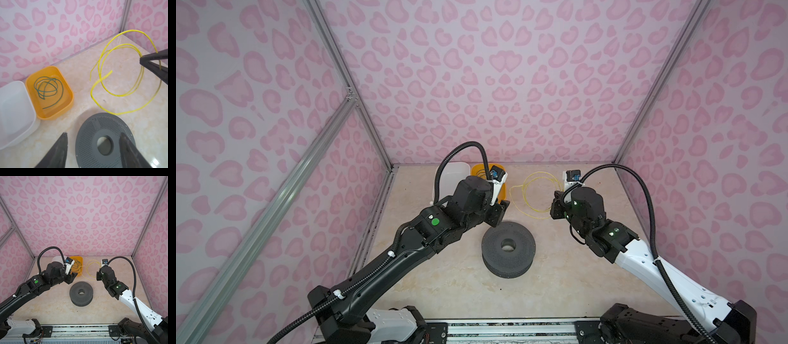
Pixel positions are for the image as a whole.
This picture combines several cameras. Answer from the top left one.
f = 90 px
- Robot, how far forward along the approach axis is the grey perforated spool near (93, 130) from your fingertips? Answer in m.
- 0.166 m.
